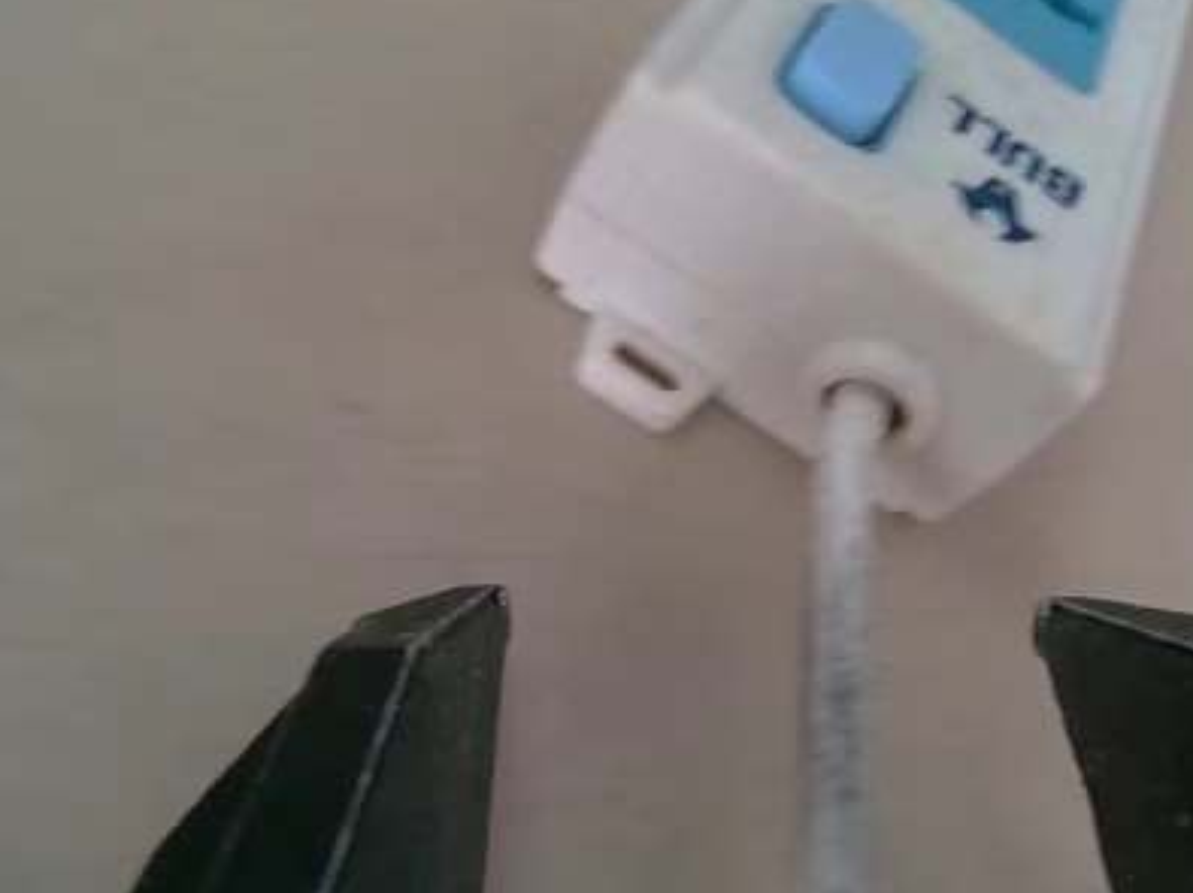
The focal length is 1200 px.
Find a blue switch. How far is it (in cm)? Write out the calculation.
Location: (840, 71)
Edges: (801, 35), (905, 104)
Span in pixels = √((905 - 801)² + (104 - 35)²) = 125 px
True span ≈ 1.3 cm
Depth = focal length · true span / span in pixels = 1200 · 1.3 / 125 = 12.5 cm
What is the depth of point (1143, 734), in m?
0.085
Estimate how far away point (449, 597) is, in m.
0.101
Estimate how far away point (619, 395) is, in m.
0.140
